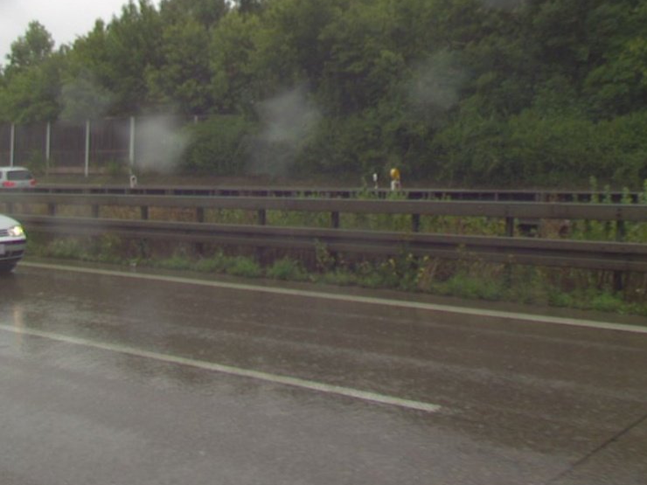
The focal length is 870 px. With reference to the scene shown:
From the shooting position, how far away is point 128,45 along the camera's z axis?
170ft

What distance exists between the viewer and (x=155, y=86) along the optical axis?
49.4 meters

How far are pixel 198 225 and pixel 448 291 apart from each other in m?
4.64

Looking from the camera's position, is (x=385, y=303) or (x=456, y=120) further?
(x=456, y=120)

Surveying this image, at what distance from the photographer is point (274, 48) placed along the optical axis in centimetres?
4862

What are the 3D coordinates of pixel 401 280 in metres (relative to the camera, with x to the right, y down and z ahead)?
(0.97, 0.46, 11.37)

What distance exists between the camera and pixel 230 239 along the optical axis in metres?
13.3

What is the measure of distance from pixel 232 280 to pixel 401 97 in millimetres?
28570

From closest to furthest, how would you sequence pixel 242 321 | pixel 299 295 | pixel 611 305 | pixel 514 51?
pixel 611 305 < pixel 299 295 < pixel 242 321 < pixel 514 51

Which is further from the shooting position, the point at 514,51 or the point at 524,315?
the point at 514,51

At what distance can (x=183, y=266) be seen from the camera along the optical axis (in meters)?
13.7

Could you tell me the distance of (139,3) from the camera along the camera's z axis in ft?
171

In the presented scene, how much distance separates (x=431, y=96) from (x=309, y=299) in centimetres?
3255

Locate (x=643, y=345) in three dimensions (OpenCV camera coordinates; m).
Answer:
(3.29, 1.02, 9.57)

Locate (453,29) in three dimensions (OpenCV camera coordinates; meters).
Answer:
(6.14, -9.93, 41.90)

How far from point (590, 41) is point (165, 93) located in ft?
78.5

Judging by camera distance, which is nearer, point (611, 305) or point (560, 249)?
point (611, 305)

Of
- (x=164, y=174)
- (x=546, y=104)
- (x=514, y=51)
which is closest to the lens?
(x=546, y=104)

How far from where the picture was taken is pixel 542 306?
10.3 metres

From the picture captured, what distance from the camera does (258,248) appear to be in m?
13.0

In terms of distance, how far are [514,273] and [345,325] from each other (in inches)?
102

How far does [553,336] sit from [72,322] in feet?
30.0

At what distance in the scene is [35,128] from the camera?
5610cm
